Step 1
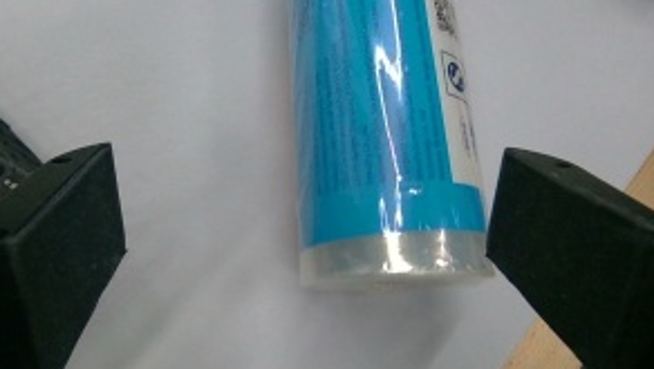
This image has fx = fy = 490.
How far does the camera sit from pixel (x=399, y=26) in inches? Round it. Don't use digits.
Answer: Six inches
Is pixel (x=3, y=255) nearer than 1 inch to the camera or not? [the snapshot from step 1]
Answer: No
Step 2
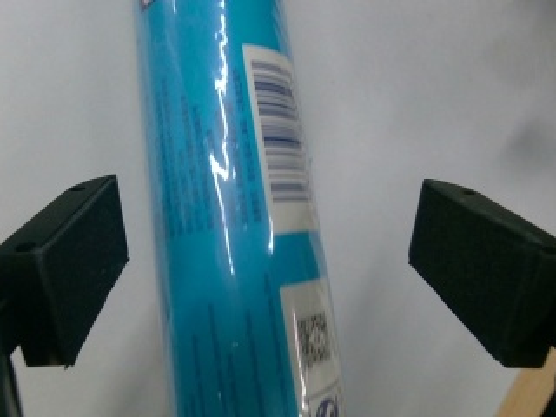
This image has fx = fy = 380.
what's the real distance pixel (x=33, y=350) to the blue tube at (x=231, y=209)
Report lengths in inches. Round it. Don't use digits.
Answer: Two inches
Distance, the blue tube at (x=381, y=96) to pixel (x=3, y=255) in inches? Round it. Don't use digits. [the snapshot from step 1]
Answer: Four inches
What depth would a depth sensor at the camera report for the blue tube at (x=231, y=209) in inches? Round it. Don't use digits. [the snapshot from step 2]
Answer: Four inches
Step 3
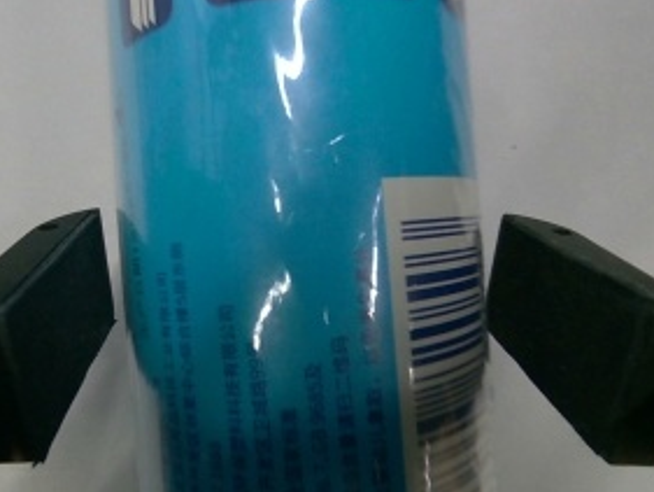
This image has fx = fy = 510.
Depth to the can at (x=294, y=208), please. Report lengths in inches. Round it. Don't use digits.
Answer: Three inches
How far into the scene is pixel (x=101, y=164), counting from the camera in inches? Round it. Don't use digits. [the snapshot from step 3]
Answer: Four inches
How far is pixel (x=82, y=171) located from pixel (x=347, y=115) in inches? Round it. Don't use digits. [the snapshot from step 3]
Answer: Three inches
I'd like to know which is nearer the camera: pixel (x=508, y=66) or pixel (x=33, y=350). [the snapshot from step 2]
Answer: Pixel (x=33, y=350)
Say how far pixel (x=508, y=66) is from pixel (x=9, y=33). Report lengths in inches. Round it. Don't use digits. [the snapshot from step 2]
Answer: Ten inches
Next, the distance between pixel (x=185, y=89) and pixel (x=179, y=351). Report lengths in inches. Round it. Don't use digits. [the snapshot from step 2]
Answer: Three inches
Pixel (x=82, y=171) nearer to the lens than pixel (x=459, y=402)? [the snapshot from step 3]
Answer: No
